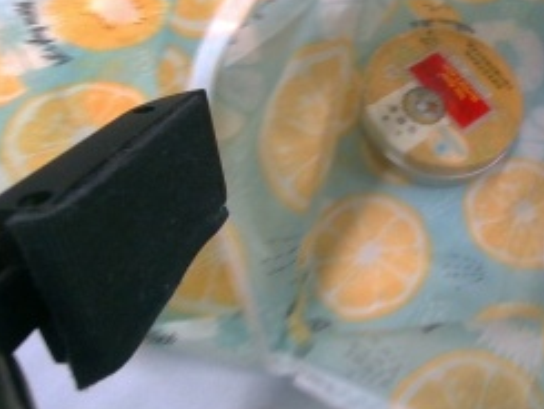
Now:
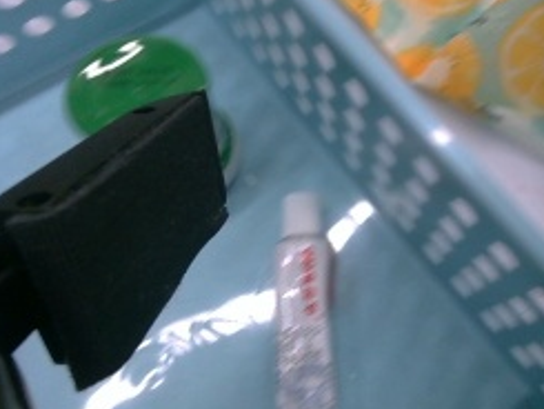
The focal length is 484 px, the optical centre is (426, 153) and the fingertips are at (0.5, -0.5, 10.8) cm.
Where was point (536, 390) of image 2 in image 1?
out of view
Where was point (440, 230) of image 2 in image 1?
out of view
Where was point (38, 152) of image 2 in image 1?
out of view
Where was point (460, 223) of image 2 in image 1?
out of view
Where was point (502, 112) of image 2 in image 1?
[173, 329]
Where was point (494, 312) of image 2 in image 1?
out of view
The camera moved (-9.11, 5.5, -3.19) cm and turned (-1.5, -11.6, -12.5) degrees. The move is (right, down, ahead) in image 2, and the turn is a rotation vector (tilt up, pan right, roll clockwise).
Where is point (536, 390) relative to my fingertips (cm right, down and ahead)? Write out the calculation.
Match in image 1: out of view, so can't triangulate
Depth by eye ≈ 16.5 cm
Right of the camera = (x − centre x) × depth / focal length = (536 − 426) × 16.5 / 484 = 3.8 cm
Down from the camera = (y − centre y) × depth / focal length = (390 − 153) × 16.5 / 484 = 8.1 cm
From the fingertips = (right, down, depth) − fingertips = (3.8, 8.1, 16.5) − (0.5, -0.5, 10.8) = (3.3, 8.6, 5.7) cm
If I closed now, would that point be between the fingertips? no
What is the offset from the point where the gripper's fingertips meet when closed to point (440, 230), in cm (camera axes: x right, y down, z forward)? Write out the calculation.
Match in image 1: out of view, so can't triangulate
Depth by eye ≈ 14.8 cm
Right of the camera = (x − centre x) × depth / focal length = (440 − 426) × 14.8 / 484 = 0.4 cm
Down from the camera = (y − centre y) × depth / focal length = (230 − 153) × 14.8 / 484 = 2.4 cm
From the fingertips = (right, down, depth) − fingertips = (0.4, 2.4, 14.8) − (0.5, -0.5, 10.8) = (-0.1, 2.9, 4.0) cm
If I closed now, would that point be between the fingertips? no
